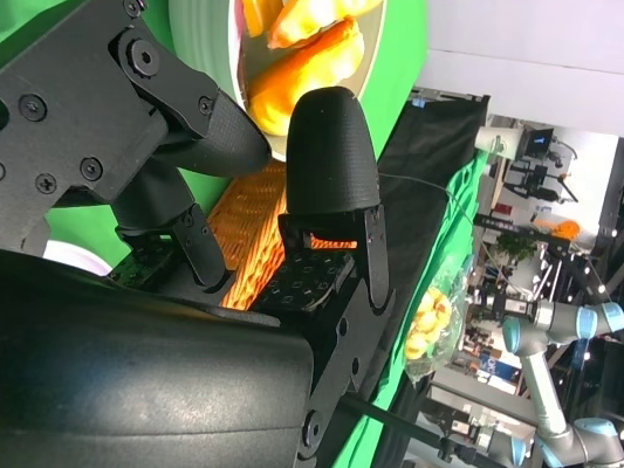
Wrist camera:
Point (465, 248) has a depth from the camera of 1.25 m.
Out of point (522, 14) and point (563, 454), the one further from the camera is point (522, 14).
Point (57, 224) sits 0.28 m from the camera.
